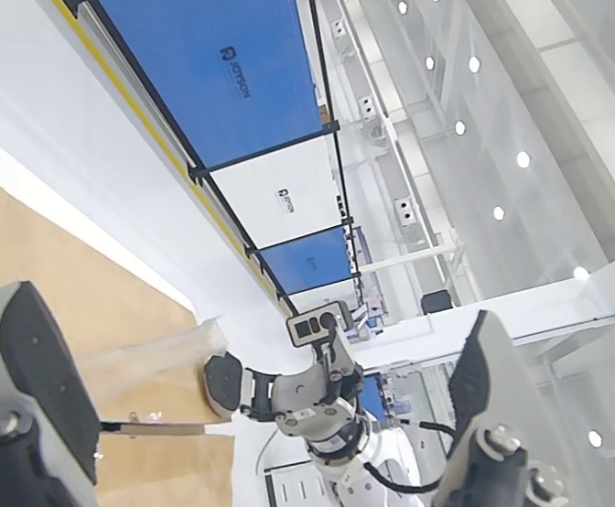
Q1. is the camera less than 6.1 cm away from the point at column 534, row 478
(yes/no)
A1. No

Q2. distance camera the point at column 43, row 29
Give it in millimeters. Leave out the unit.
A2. 1759

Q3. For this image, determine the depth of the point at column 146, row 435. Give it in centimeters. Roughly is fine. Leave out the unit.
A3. 28

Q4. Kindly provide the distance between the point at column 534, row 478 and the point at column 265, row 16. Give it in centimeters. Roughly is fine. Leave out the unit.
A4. 264

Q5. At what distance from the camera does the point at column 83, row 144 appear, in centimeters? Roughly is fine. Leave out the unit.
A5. 187

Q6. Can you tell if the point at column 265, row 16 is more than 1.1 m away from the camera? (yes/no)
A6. Yes

